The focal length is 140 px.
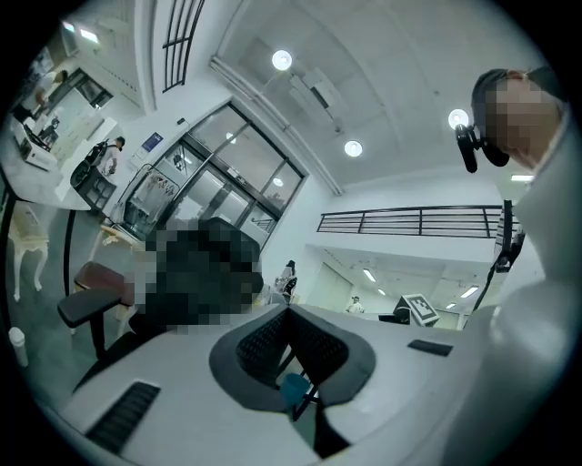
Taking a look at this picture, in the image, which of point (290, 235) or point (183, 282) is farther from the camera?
point (290, 235)

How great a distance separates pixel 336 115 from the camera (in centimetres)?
297.1

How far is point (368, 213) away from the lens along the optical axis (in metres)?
3.593

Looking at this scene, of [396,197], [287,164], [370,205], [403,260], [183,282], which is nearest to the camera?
[183,282]

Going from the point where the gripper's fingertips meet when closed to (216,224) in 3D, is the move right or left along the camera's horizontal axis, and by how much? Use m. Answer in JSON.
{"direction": "left", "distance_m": 0.365}

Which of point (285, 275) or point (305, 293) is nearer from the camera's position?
point (285, 275)

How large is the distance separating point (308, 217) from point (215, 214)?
9.367ft

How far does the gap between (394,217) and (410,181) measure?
4.748 feet

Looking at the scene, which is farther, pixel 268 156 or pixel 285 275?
pixel 268 156

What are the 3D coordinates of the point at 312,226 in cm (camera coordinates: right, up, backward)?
(79.2, 22.0, -466.7)

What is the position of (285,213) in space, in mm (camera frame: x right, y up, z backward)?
(-98, 582, -4141)

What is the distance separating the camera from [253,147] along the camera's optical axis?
372.2cm

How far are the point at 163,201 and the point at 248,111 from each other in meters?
3.395

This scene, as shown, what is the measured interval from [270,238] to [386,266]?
3407mm

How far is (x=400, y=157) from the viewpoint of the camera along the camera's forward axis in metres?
3.352

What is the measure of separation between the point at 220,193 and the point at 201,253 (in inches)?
122.04

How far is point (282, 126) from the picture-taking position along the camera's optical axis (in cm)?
351.9

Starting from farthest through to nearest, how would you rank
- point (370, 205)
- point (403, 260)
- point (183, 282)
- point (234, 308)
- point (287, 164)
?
point (287, 164), point (370, 205), point (403, 260), point (234, 308), point (183, 282)

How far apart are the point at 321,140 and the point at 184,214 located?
4.846 m

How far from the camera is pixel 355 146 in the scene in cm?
328.1

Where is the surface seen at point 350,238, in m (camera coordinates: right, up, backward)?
(1.627, -0.168, -3.476)

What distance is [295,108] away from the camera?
3674 millimetres

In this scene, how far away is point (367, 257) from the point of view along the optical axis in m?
3.307

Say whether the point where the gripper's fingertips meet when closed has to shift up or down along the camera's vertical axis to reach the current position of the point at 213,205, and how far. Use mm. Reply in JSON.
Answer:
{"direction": "up", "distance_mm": 727}

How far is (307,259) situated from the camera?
15.182 ft

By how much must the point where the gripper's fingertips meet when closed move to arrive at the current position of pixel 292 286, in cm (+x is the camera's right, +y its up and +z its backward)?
(6.5, -119.2, -296.2)

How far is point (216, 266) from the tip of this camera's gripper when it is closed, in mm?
643
